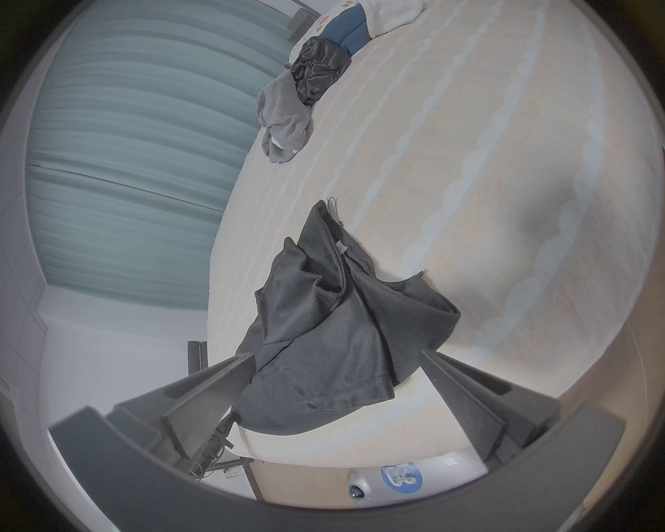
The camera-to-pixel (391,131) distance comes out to 6.5 inches.
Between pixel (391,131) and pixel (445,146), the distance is 2.8 inches.
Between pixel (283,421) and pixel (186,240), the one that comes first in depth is pixel (283,421).
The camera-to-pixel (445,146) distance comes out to 4.7 inches.
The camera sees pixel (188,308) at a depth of 84.5 inches.
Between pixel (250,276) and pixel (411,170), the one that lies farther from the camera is pixel (250,276).
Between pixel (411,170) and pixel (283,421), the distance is 13.7 inches.
